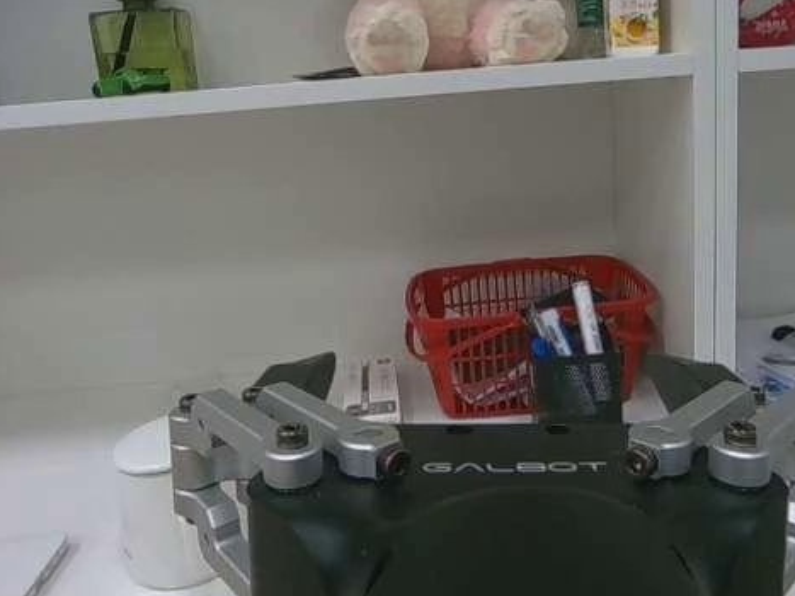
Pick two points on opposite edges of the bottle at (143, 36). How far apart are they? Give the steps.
True span ≈ 9.9 cm
Endpoints: (93, 41), (192, 33)
Apparent span = √((192 − 93)² + (41 − 33)²) = 99 px
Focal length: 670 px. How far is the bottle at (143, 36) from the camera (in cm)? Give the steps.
Distance = focal length × true span ÷ apparent span = 670 × 9.9 ÷ 99 = 67.0 cm
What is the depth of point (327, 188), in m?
0.778
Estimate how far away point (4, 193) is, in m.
0.759
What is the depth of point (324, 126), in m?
0.764
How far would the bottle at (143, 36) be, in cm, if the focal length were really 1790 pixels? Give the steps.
Distance = focal length × true span ÷ apparent span = 1790 × 9.9 ÷ 99 = 179.0 cm
